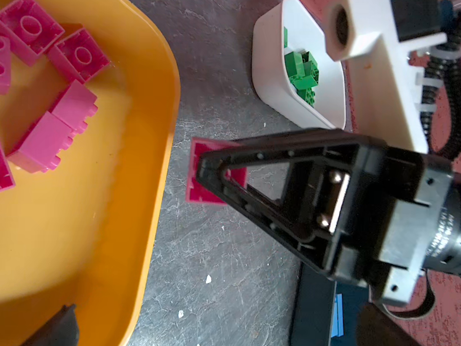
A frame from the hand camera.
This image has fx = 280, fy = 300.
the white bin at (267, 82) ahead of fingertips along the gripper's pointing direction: 36.3 centimeters
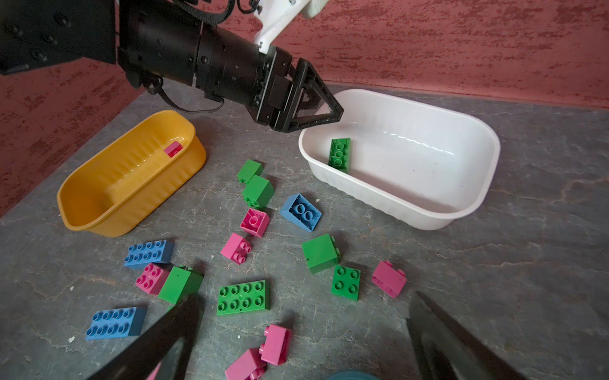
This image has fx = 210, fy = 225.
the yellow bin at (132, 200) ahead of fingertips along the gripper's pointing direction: 24.2 centimeters
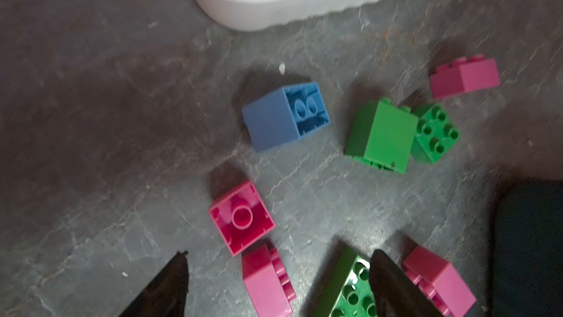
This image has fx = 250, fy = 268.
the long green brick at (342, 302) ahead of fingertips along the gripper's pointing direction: 3.7 centimeters
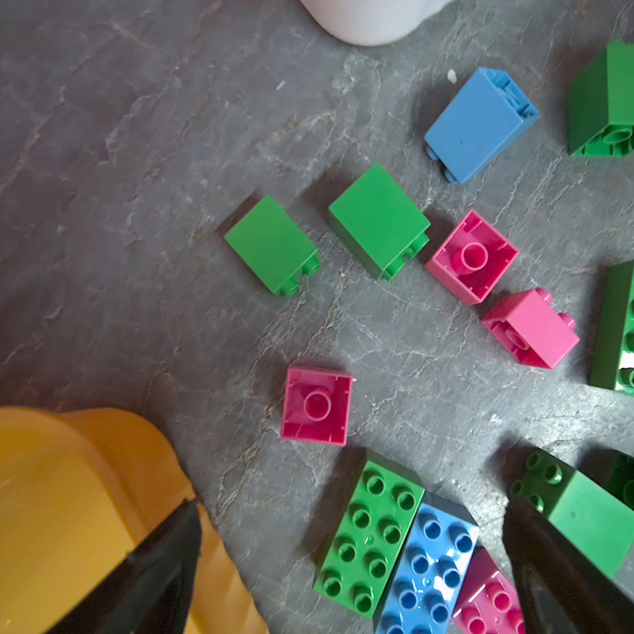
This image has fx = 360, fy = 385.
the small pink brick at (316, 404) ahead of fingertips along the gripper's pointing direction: 7.9 centimeters
